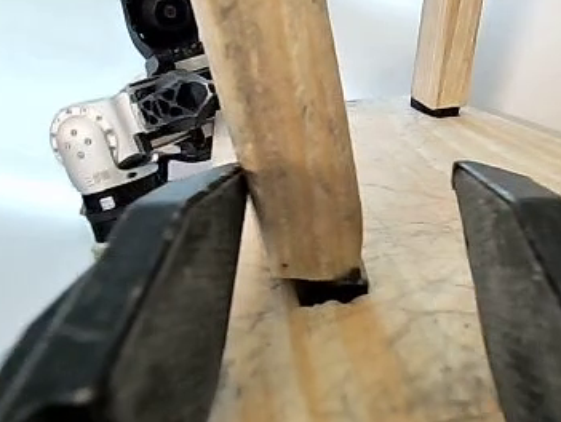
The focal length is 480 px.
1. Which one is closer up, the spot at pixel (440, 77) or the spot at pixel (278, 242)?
The spot at pixel (278, 242)
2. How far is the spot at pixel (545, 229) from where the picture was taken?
0.064 m
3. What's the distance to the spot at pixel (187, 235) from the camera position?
0.072 m
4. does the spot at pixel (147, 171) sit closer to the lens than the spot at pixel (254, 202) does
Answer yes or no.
No
